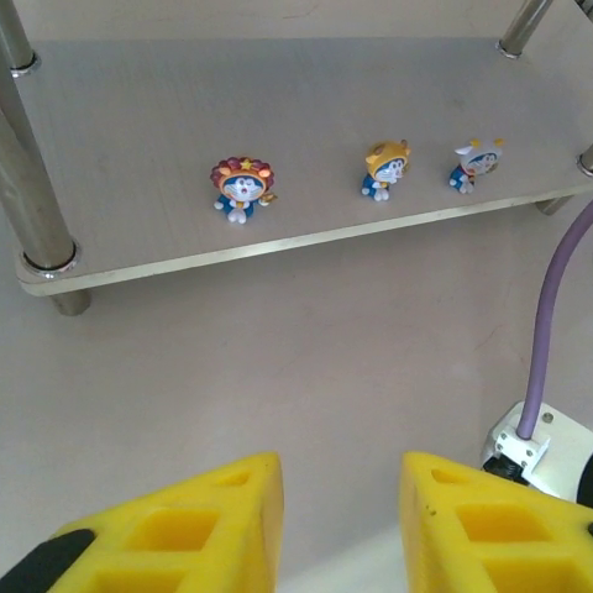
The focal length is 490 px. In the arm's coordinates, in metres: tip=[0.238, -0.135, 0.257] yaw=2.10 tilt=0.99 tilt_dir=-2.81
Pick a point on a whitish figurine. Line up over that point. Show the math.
Whitish figurine: pixel (475, 164)
Spot straight below the gripper: (228, 541)
Gap right in the picture ≈ 0.152 m
Gap up in the picture ≈ 0.256 m
Picture right, in the arm's axes = (cos(yaw), sin(yaw)) = (cos(2.10), sin(2.10)) = (-0.505, 0.863)
Picture up, in the arm's axes = (-sin(yaw), cos(yaw)) = (-0.863, -0.505)
Move = gap right · picture right + gap up · picture up = 0.152 · (-0.505, 0.863) + 0.256 · (-0.863, -0.505) = (-0.298, 0.002) m
New position = tip + move = (0.238, -0.135) + (-0.298, 0.002) = (-0.060, -0.133) m
Length of the move = √((-0.298)² + 0.002²) = 0.298 m
Lined up already (within 0.02 m)? 0.298 ≥ 0.02, so no
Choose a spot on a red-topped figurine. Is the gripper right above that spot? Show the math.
Red-topped figurine: pixel (242, 188)
Spot straight below the gripper: (228, 541)
Gap right in the picture ≈ -0.020 m (measured in the arm's xy plane; from this camera angle, the point appears right of the landing spot)
Gap up in the picture ≈ 0.190 m
Picture right, in the arm's axes = (cos(yaw), sin(yaw)) = (cos(2.10), sin(2.10)) = (-0.505, 0.863)
Picture up, in the arm's axes = (-sin(yaw), cos(yaw)) = (-0.863, -0.505)
Move = gap right · picture right + gap up · picture up = -0.020 · (-0.505, 0.863) + 0.190 · (-0.863, -0.505) = (-0.154, -0.113) m
New position = tip + move = (0.238, -0.135) + (-0.154, -0.113) = (0.084, -0.248) m
Length of the move = √((-0.154)² + (-0.113)²) = 0.191 m
Lined up (within 0.02 m)? 0.191 ≥ 0.02, so no
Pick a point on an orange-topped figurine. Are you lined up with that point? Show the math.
Orange-topped figurine: pixel (386, 169)
Spot straight below the gripper: (228, 541)
Gap right in the picture ≈ 0.076 m
Gap up in the picture ≈ 0.230 m
Picture right, in the arm's axes = (cos(yaw), sin(yaw)) = (cos(2.10), sin(2.10)) = (-0.505, 0.863)
Picture up, in the arm's axes = (-sin(yaw), cos(yaw)) = (-0.863, -0.505)
Move = gap right · picture right + gap up · picture up = 0.076 · (-0.505, 0.863) + 0.230 · (-0.863, -0.505) = (-0.237, -0.051) m
New position = tip + move = (0.238, -0.135) + (-0.237, -0.051) = (0.001, -0.186) m
Length of the move = √((-0.237)² + (-0.051)²) = 0.242 m
Lined up (within 0.02 m)? 0.242 ≥ 0.02, so no
